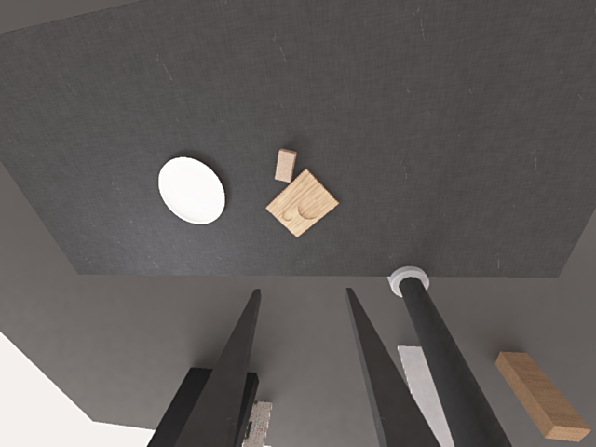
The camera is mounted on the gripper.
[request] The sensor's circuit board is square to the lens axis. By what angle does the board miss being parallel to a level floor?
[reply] about 27°
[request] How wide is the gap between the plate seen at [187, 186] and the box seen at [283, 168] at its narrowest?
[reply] about 13.1 centimetres
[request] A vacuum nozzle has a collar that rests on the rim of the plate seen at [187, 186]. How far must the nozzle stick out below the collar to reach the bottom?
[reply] about 1.3 centimetres
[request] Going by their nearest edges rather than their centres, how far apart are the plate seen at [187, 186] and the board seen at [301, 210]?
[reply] about 10.0 centimetres
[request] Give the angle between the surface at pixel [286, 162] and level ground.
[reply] about 0°
